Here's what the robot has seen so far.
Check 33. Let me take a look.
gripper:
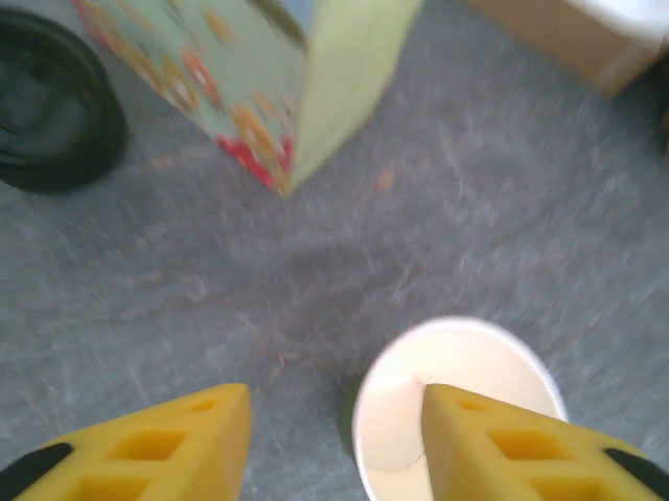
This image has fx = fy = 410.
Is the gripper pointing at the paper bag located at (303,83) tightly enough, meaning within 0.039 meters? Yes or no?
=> no
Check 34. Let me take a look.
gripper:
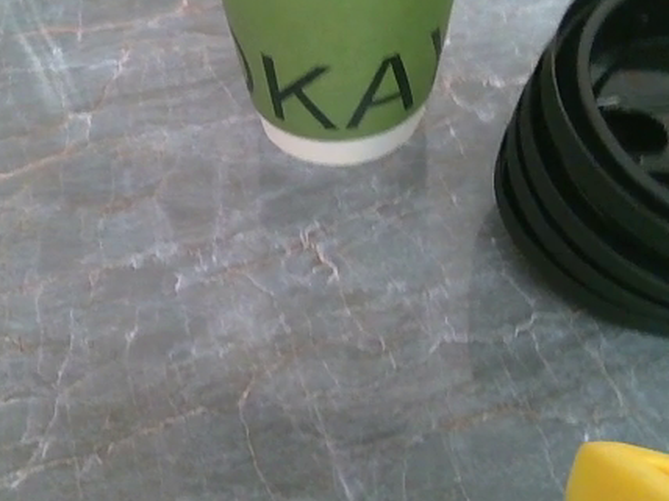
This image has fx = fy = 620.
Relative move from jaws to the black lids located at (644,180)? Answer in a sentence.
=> Head 0.076 meters right, 0.030 meters up and 0.048 meters forward.
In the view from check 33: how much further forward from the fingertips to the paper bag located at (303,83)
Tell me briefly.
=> Approximately 0.131 meters.
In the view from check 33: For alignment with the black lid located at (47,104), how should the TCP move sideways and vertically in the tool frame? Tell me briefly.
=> 0.173 meters left and 0.045 meters up, roughly.
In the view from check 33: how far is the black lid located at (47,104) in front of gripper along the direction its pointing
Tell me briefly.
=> Approx. 0.186 meters.
